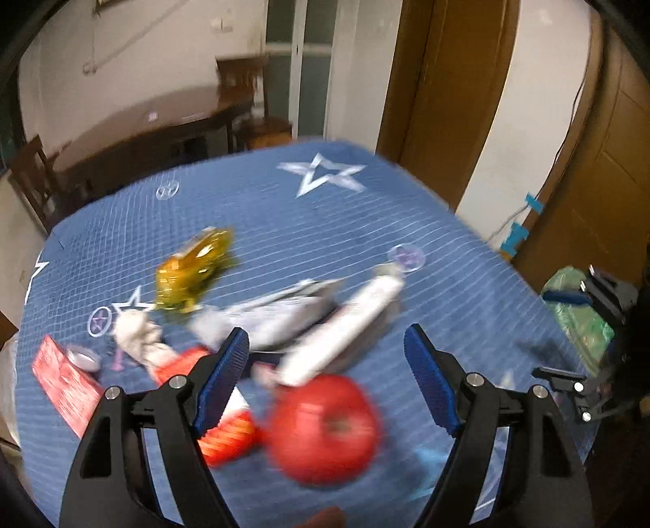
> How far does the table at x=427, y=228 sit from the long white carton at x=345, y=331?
237 millimetres.
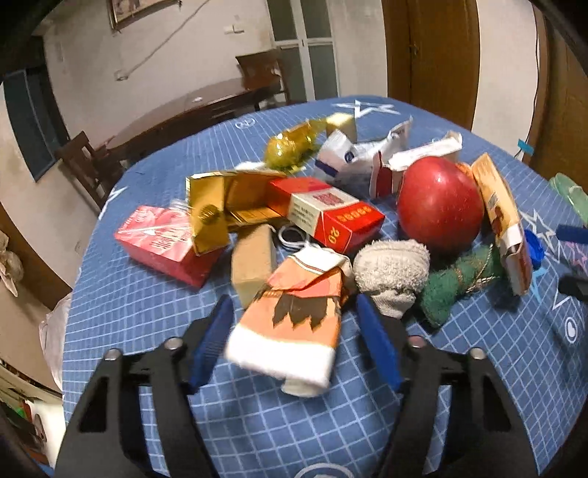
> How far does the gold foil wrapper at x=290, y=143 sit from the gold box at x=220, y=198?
161 millimetres.
